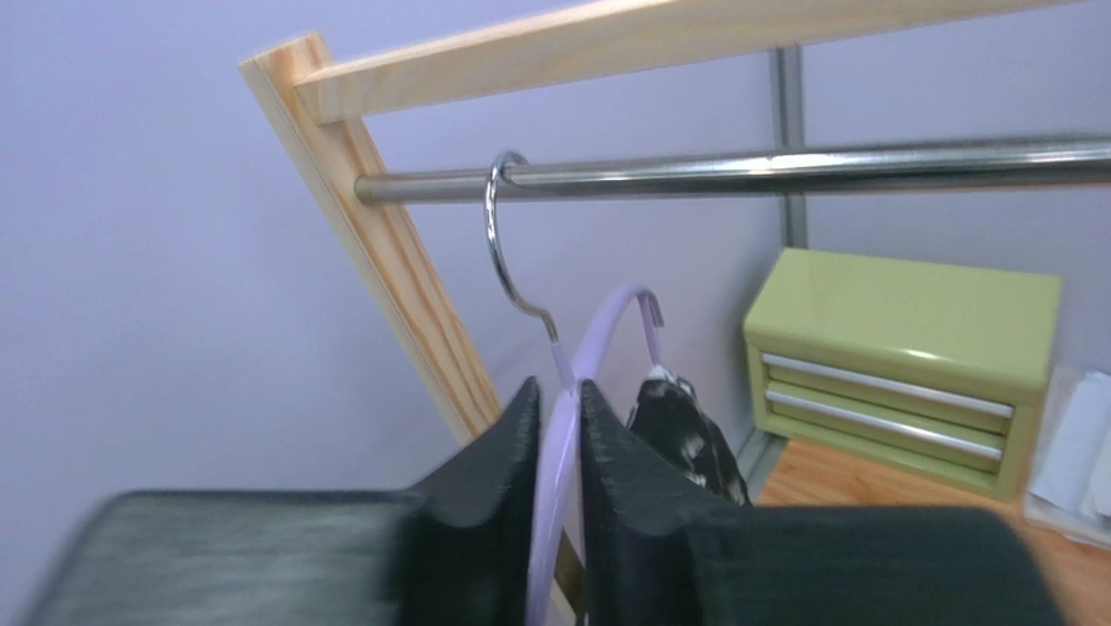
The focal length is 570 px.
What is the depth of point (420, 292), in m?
0.20
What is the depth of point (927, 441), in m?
0.61
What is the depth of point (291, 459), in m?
0.29
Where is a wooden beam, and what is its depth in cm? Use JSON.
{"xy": [333, 153], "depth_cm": 17.3}
